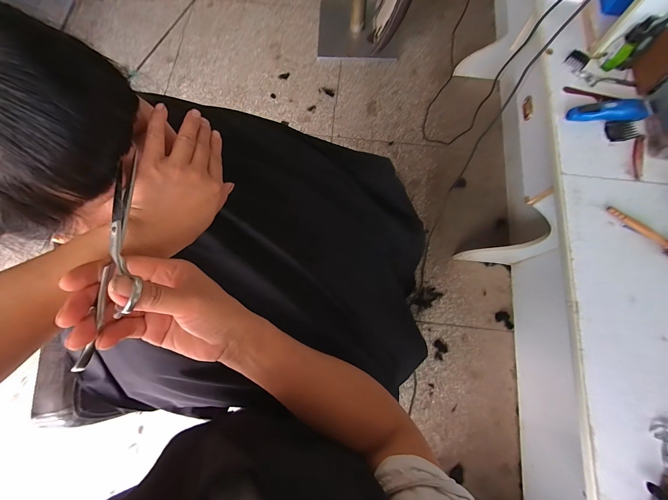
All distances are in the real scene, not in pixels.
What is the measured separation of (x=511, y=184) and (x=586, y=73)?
0.693 m

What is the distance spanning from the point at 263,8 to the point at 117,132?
207.4 centimetres

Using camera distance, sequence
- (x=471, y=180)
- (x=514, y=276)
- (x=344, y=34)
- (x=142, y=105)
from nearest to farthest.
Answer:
(x=142, y=105)
(x=514, y=276)
(x=471, y=180)
(x=344, y=34)

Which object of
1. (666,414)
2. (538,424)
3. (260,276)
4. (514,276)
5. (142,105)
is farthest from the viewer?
(514,276)

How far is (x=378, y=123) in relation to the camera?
5.094 ft

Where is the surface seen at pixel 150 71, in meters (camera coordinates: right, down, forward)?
(-1.026, -0.997, 1.623)

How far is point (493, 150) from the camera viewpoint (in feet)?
4.611

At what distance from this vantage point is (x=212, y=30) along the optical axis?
1709 mm

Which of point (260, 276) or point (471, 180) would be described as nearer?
point (260, 276)

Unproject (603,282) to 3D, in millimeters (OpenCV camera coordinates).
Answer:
(708, 86, 763)

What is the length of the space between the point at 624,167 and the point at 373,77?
133.3 cm

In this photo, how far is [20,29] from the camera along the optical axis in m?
0.203

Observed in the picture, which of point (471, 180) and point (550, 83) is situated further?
point (471, 180)

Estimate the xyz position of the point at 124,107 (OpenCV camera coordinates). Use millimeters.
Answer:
(-181, -123, 251)

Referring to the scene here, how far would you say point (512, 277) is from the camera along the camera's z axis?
1315mm

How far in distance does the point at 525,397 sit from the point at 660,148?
929 millimetres

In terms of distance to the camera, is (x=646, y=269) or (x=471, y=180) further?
(x=471, y=180)

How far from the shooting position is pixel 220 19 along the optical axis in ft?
5.664

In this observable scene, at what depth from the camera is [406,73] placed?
1641 mm

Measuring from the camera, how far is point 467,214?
140.8 cm

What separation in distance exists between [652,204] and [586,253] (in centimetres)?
28.8

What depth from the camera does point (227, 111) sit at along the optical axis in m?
0.594

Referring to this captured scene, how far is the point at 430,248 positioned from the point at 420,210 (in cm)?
21.0
